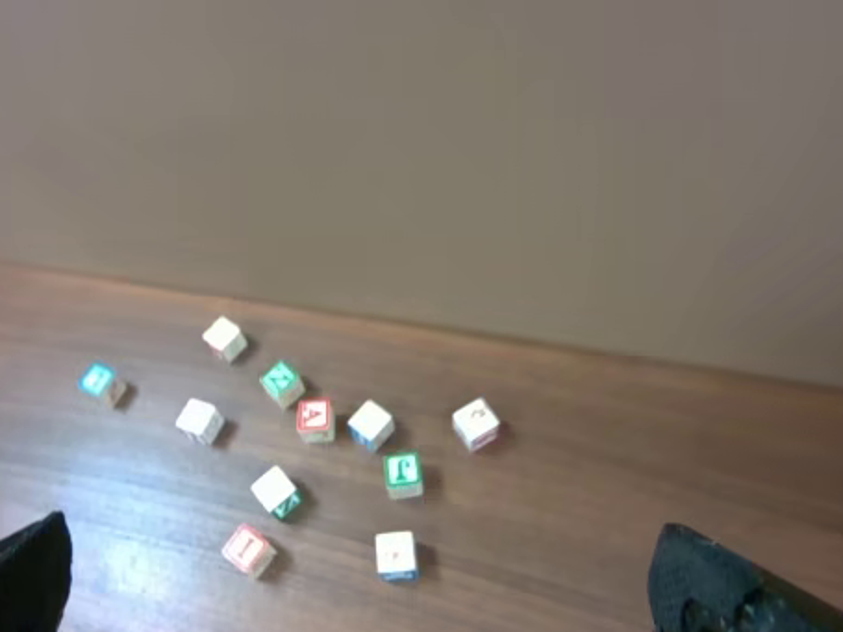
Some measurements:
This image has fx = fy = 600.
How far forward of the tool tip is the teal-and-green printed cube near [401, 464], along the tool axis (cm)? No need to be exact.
35
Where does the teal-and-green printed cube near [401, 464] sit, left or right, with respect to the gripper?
right
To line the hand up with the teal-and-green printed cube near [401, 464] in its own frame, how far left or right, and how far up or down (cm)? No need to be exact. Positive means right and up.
3, -25
